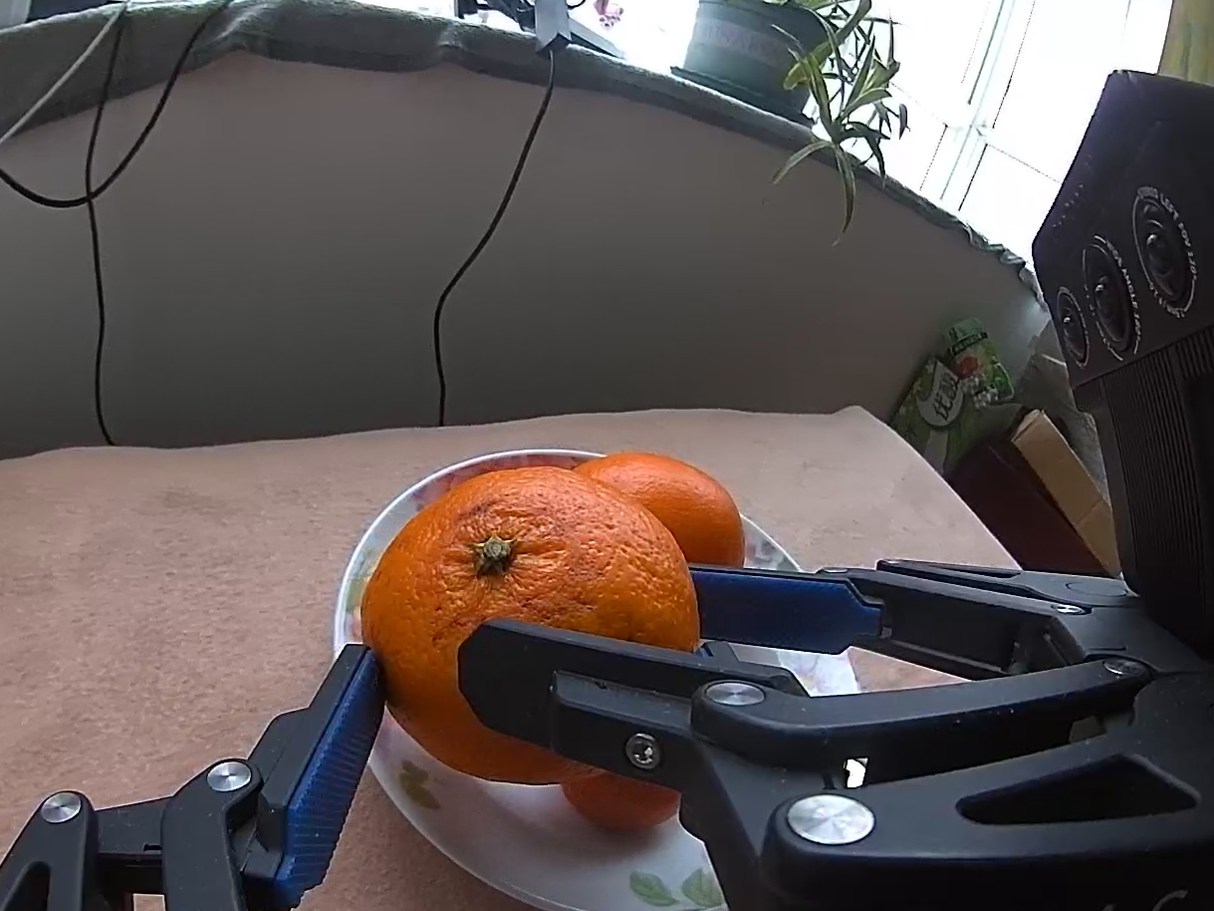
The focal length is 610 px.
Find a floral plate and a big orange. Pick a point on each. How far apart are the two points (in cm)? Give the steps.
Floral plate: at (524, 842), depth ≈ 13.7 cm
Big orange: at (684, 495), depth ≈ 18.8 cm
Offset in the image plane ≈ 10.1 cm
Depth offset = 18.8 - 13.7 = 5.1 cm
Distance = √(offset in the image plane² + depth offset²) = √(10.1² + 5.1²) = 11.3 cm
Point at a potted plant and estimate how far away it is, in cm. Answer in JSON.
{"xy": [828, 55], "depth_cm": 32.9}
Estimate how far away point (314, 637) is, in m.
0.188
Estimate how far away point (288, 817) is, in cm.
6.7
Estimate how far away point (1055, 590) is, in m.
0.097
